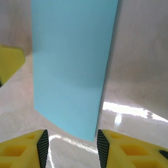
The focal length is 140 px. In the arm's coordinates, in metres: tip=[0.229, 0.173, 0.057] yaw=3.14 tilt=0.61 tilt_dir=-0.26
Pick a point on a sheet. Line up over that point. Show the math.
Sheet: at (72, 63)
Where the gripper would land: (101, 107)
Error right in the image ≈ -0.032 m
Error up in the image ≈ 0.040 m
Image right, in the arm's axes = (cos(yaw), sin(yaw)) = (cos(3.14), sin(3.14)) = (-1.000, 0.002)
Image up, in the arm's axes = (-sin(yaw), cos(yaw)) = (-0.002, -1.000)
Move = error right * image right + error up * image up = -0.032 * (-1.000, 0.002) + 0.040 * (-0.002, -1.000) = (0.032, -0.040) m
Target = tip + move = (0.229, 0.173) + (0.032, -0.040) = (0.261, 0.133) m
Distance to move = sqrt(0.032^2 + (-0.040)^2) = 0.051 m
Lined up before the move (within 0.02 m)? 0.051 >= 0.02, so no
